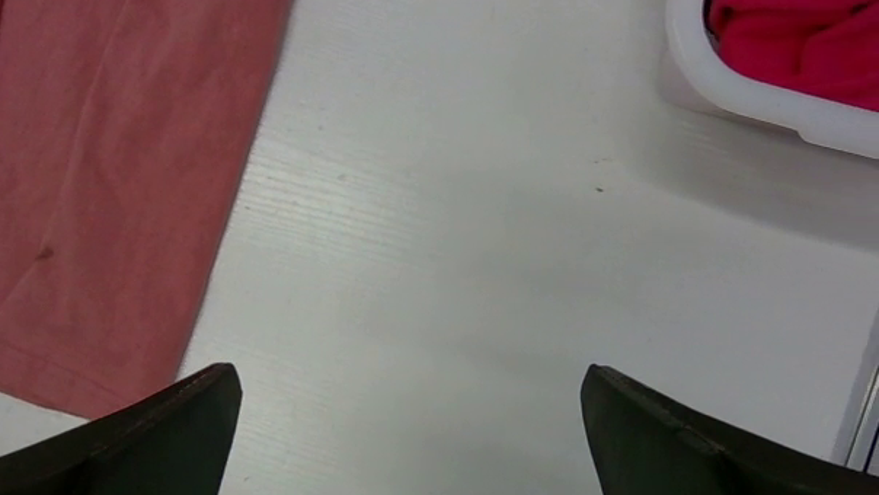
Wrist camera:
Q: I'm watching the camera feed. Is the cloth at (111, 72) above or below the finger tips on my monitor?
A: above
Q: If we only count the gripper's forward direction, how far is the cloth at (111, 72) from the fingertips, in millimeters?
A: 207 mm
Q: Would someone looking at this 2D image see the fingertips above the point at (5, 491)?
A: yes
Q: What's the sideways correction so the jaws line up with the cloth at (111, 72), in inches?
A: 6.3 in to the left
